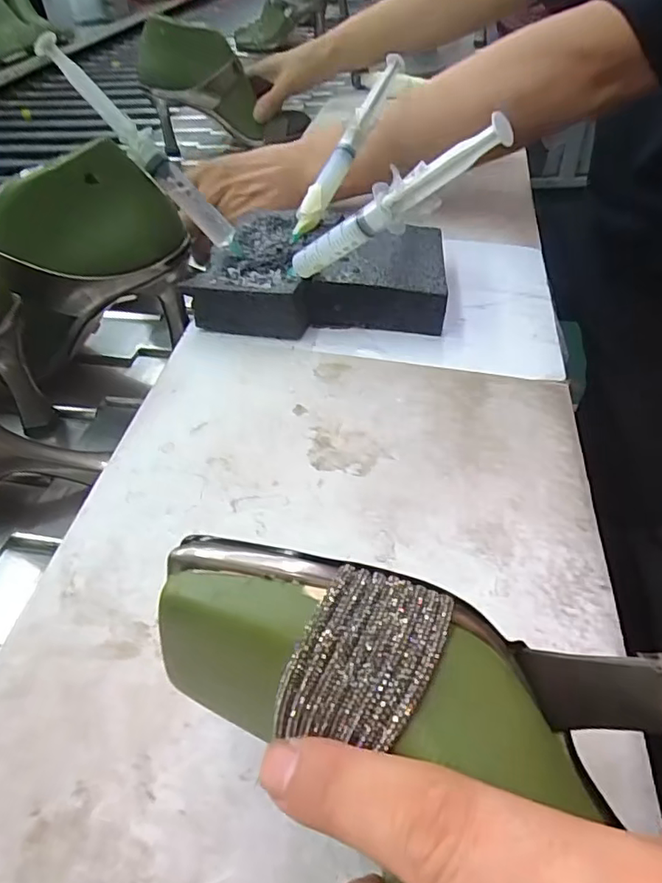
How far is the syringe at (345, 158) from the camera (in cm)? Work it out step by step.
Edge pixels: (398, 54), (295, 241)
Real size ≈ 16.1 cm
Size in pixels = √((398 − 295)² + (241 − 54)²) = 213 px
Focal length ≈ 560 px
Distance = focal length × real size / size in pixels = 560 × 16.1 / 213 = 42.3 cm
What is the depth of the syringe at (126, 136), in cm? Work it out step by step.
Edge pixels: (38, 37), (230, 243)
Real size ≈ 18.1 cm
Size in pixels = √((230 − 38)² + (243 − 37)²) = 282 px
Distance = focal length × real size / size in pixels = 560 × 18.1 / 282 = 35.9 cm
